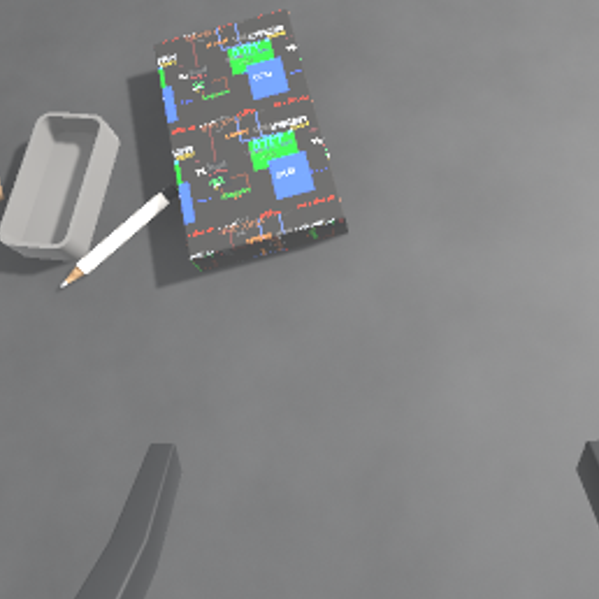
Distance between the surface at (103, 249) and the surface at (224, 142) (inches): 3.7
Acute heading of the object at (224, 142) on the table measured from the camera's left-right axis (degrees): 77
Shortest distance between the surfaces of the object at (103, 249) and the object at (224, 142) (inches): 0.2
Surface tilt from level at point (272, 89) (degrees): 0
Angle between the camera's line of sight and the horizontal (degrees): 71
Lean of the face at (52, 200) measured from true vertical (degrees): 90
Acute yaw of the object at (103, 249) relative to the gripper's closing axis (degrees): 44
